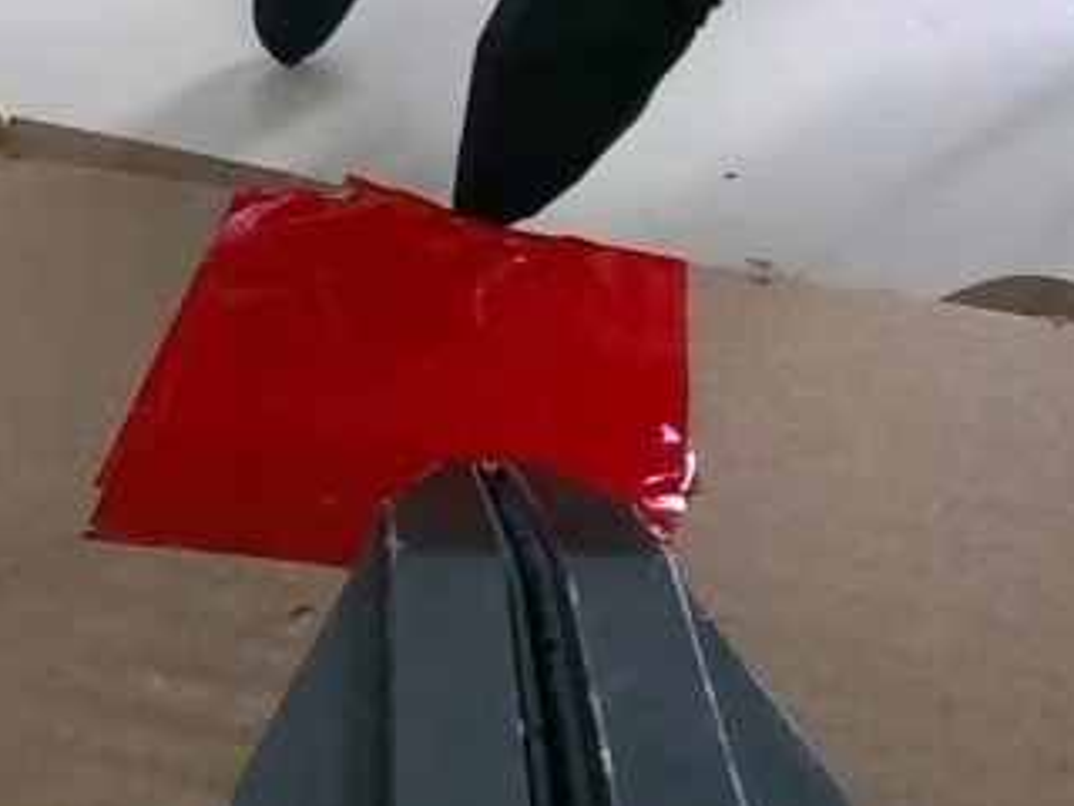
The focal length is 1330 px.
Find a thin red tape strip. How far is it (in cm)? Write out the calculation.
Pixel: (364, 340)
Endpoints: (158, 355), (685, 415)
Size in pixels = sqrt((685 - 158)**2 + (415 - 355)**2) = 530 px
Real size ~ 4.8 cm
Distance from the camera = focal length * real size / size in pixels = 1330 * 4.8 / 530 = 12.0 cm
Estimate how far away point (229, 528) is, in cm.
10.9
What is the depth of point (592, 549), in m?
0.075
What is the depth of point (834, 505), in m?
0.117
